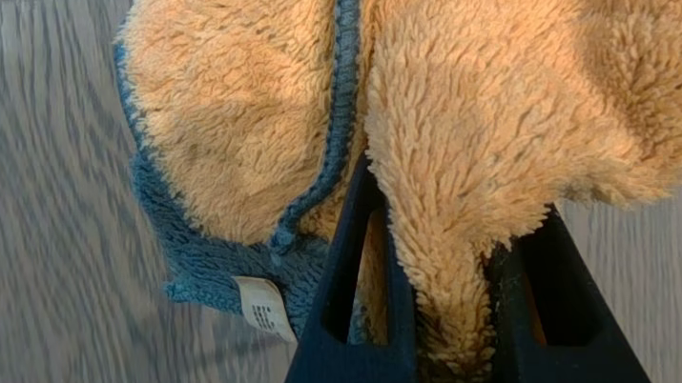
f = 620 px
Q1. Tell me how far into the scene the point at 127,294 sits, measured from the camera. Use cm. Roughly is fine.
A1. About 29 centimetres.

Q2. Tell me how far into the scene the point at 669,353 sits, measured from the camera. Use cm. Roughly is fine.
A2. About 35 centimetres.

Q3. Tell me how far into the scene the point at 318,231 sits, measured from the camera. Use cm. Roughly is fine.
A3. About 14 centimetres.

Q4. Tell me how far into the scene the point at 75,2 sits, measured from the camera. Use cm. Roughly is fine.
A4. About 26 centimetres.

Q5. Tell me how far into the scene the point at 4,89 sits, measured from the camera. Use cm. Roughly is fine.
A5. About 26 centimetres.

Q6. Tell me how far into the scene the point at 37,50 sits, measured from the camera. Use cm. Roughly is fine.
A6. About 26 centimetres.

